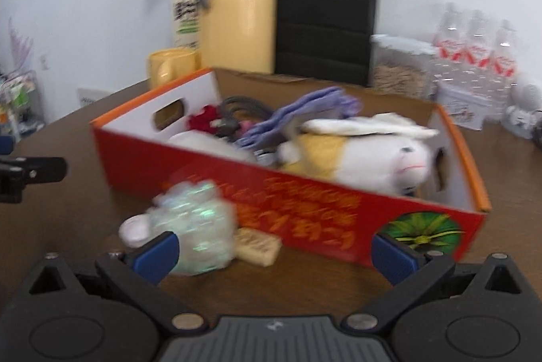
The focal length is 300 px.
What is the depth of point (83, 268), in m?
0.08
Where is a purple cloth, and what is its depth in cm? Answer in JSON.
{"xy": [266, 134], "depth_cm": 23.3}
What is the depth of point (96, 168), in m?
0.31
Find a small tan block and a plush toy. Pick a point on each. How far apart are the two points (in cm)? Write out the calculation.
Small tan block: pixel (259, 248), depth ≈ 20.8 cm
Plush toy: pixel (380, 154), depth ≈ 20.6 cm
Gap in the image plane ≈ 11.1 cm
Depth gap = 20.8 - 20.6 = 0.2 cm
Total distance = √(gap in the image plane² + depth gap²) = √(11.1² + 0.2²) = 11.1 cm
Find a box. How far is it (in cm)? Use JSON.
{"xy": [321, 217], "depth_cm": 19.4}
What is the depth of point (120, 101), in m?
0.50
